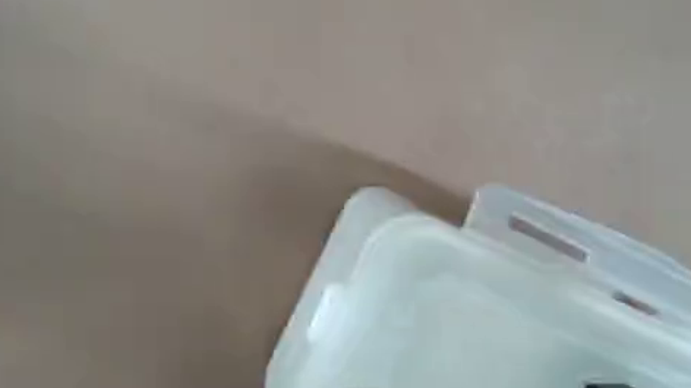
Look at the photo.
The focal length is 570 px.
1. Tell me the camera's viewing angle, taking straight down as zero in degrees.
13
